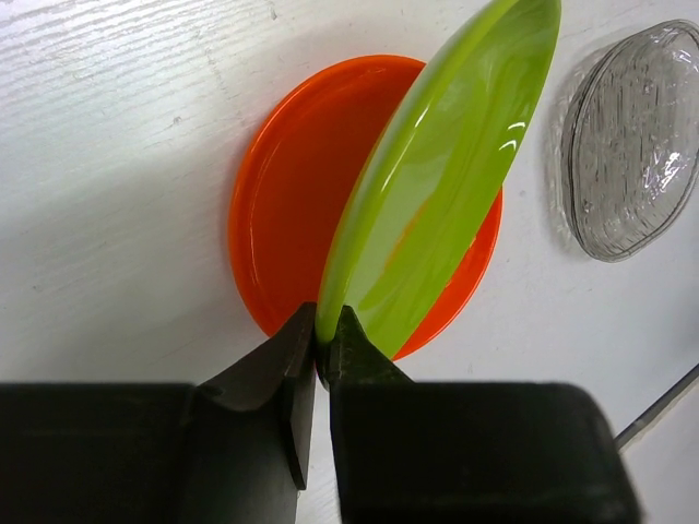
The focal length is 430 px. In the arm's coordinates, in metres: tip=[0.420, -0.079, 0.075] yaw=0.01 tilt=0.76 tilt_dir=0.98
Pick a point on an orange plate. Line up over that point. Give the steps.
Orange plate: pixel (307, 155)
Where the gripper would land: (273, 273)
Error right in the picture ≈ 0.017 m
Error up in the picture ≈ 0.052 m
Picture right, in the arm's axes = (cos(yaw), sin(yaw)) = (cos(0.01), sin(0.01)) = (1.000, 0.010)
Picture up, in the arm's axes = (-sin(yaw), cos(yaw)) = (-0.010, 1.000)
Move = error right × picture right + error up × picture up = 0.017 × (1.000, 0.010) + 0.052 × (-0.010, 1.000) = (0.016, 0.052) m
New position = tip + move = (0.420, -0.079) + (0.016, 0.052) = (0.436, -0.027) m
Distance to move = √(0.016² + 0.052²) = 0.054 m
Lined up to begin with (within 0.02 m)? 0.054 ≥ 0.02, so no
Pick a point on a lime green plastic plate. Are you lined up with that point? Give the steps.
Lime green plastic plate: pixel (428, 185)
Where the gripper would land: (273, 273)
Error right in the picture ≈ 0.052 m
Error up in the picture ≈ 0.041 m
Picture right, in the arm's axes = (cos(yaw), sin(yaw)) = (cos(0.01), sin(0.01)) = (1.000, 0.010)
Picture up, in the arm's axes = (-sin(yaw), cos(yaw)) = (-0.010, 1.000)
Move = error right × picture right + error up × picture up = 0.052 × (1.000, 0.010) + 0.041 × (-0.010, 1.000) = (0.052, 0.042) m
New position = tip + move = (0.420, -0.079) + (0.052, 0.042) = (0.472, -0.037) m
Distance to move = √(0.052² + 0.042²) = 0.067 m
Lined up (within 0.02 m)? 0.067 ≥ 0.02, so no
